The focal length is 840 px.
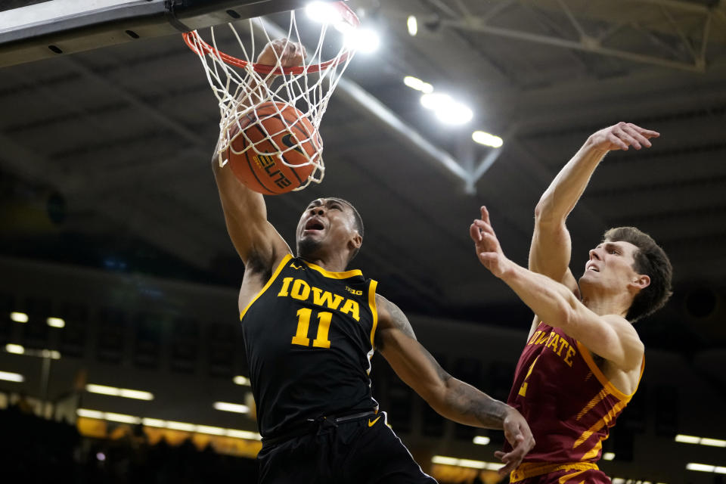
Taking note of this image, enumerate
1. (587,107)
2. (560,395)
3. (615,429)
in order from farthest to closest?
(615,429), (587,107), (560,395)

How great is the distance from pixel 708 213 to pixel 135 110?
774 centimetres

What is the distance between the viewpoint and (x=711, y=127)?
981cm

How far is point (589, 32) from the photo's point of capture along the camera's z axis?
8.84 m

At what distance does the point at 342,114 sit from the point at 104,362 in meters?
4.95

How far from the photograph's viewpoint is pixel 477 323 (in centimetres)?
1284

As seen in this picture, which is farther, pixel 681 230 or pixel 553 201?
pixel 681 230

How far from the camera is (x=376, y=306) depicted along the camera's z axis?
143 inches

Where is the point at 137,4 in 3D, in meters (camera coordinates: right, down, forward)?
(-0.81, -0.86, 3.03)

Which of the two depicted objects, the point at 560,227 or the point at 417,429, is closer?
the point at 560,227

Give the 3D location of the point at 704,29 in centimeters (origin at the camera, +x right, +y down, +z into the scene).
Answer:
(323, -201, 795)

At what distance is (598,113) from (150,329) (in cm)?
694

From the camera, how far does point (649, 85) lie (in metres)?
9.48

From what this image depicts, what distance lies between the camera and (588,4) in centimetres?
812

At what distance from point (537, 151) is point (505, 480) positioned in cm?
498

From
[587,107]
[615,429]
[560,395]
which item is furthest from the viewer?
[615,429]

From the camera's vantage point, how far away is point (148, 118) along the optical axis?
1108 cm

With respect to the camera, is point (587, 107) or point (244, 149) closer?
point (244, 149)

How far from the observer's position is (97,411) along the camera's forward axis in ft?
38.0

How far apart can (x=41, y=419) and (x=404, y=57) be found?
6844mm

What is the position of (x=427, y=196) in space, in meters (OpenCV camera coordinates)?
(0.93, -0.65, 12.02)

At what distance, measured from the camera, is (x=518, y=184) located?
11.5 metres

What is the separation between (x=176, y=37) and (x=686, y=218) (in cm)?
707
